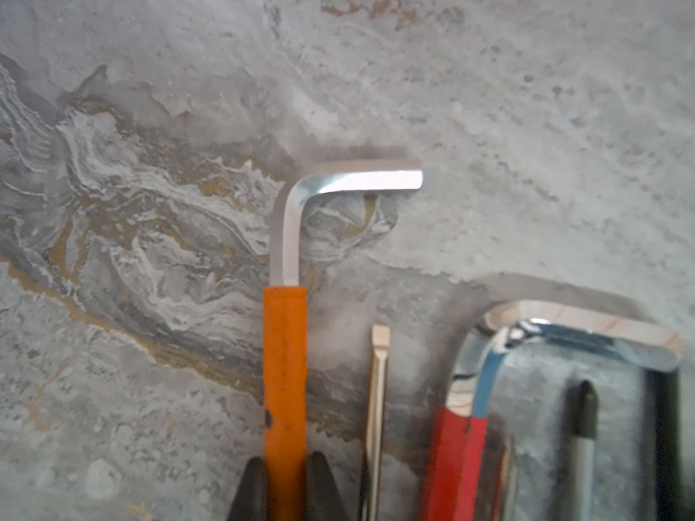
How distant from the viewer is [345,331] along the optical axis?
4.03 inches

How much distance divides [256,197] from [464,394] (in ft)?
0.24

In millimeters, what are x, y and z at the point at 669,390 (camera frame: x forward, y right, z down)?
(107, 79, 31)

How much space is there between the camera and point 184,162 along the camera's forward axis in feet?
0.34

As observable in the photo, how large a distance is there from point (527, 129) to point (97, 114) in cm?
12.7

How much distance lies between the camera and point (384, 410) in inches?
3.94

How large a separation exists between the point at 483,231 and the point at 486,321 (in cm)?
2.3

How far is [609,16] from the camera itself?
0.395 feet

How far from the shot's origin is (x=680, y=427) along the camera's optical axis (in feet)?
0.35

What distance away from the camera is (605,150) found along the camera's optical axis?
115 millimetres

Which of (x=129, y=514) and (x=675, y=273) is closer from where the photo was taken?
(x=129, y=514)

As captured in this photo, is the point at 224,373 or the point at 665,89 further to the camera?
the point at 665,89

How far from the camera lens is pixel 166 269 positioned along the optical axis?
100mm

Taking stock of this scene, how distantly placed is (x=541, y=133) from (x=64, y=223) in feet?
0.46

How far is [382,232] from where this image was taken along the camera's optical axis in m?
0.11

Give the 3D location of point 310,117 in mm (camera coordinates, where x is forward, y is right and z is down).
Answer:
(109, -12, -40)
